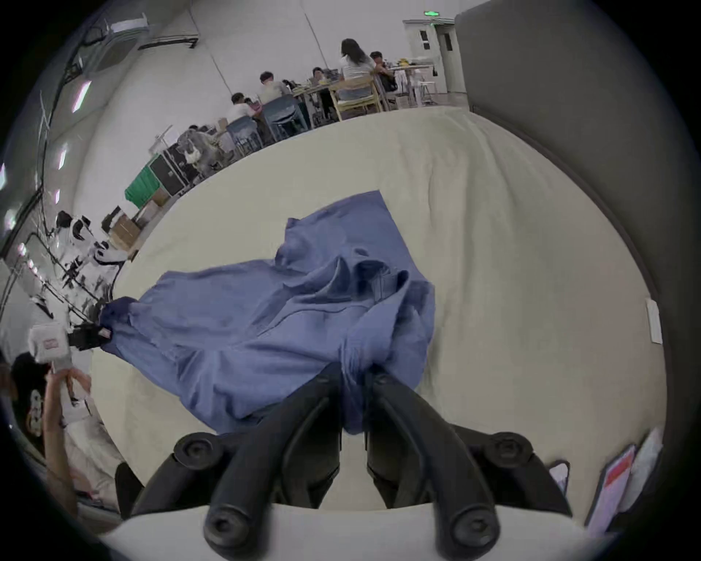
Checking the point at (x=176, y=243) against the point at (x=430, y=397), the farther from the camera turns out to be the point at (x=176, y=243).
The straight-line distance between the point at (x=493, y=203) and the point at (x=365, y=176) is 0.271 meters.
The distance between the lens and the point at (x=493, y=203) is 0.279 meters.
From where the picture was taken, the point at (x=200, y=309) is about 0.295 meters away.
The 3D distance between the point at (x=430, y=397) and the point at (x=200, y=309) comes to 0.360 meters.
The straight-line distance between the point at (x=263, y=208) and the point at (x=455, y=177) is 0.443 meters.
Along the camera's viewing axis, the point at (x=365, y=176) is 0.422 meters out.
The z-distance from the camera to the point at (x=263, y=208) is 0.474 meters.
